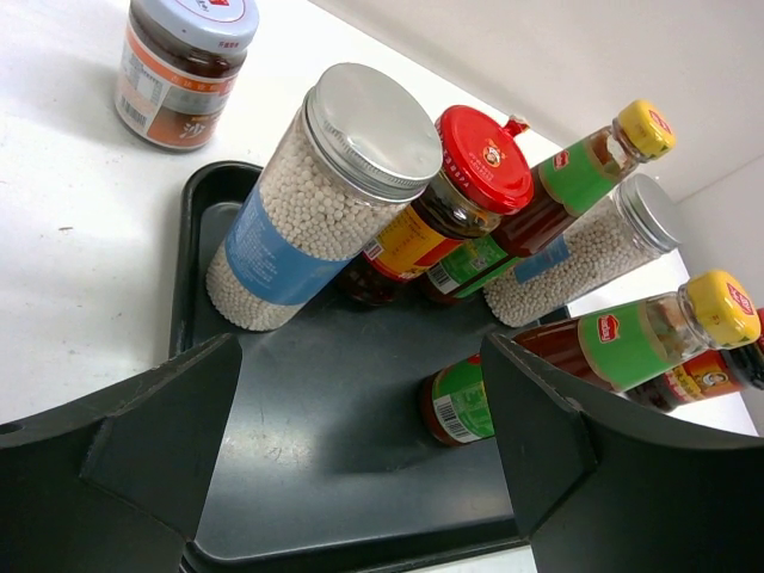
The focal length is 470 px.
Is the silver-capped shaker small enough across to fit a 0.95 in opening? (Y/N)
N
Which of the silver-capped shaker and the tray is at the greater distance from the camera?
the tray
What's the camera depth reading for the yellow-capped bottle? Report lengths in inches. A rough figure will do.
~8 in
